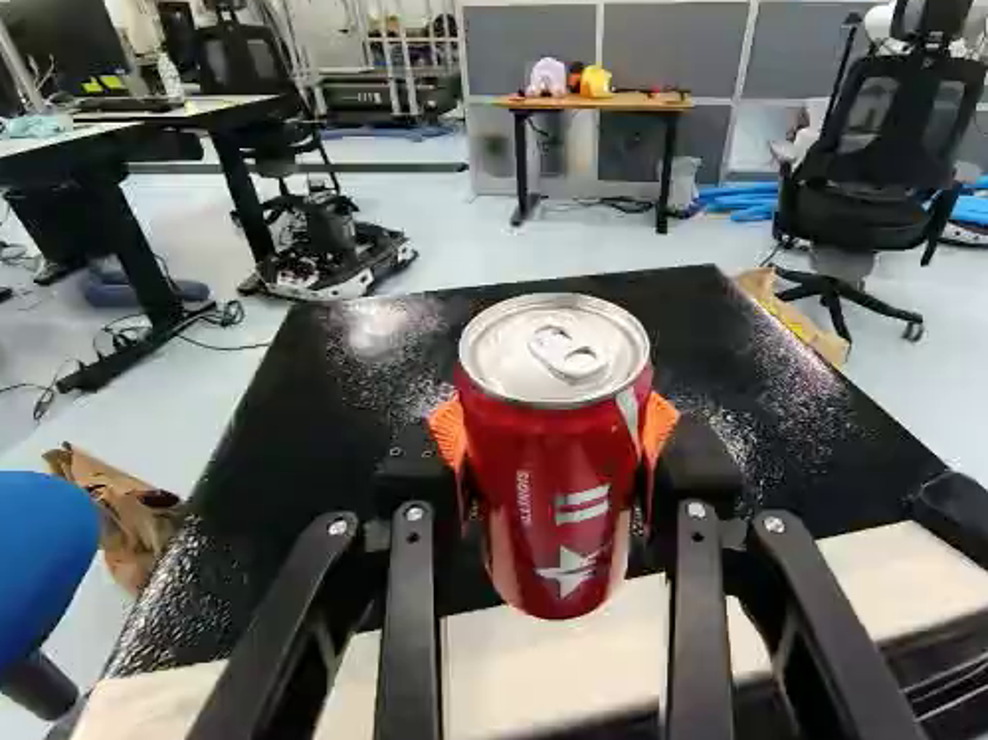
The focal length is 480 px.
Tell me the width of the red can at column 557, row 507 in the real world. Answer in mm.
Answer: Somewhere near 50 millimetres.
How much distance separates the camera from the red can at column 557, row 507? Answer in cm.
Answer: The red can at column 557, row 507 sits about 13.7 centimetres away.
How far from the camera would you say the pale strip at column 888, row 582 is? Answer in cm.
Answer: I'd say 23.7 centimetres.
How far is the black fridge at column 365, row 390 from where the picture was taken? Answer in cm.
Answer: It's about 35.9 centimetres away.
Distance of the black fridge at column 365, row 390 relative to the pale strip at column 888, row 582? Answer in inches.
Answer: I'd say 13.5 inches.
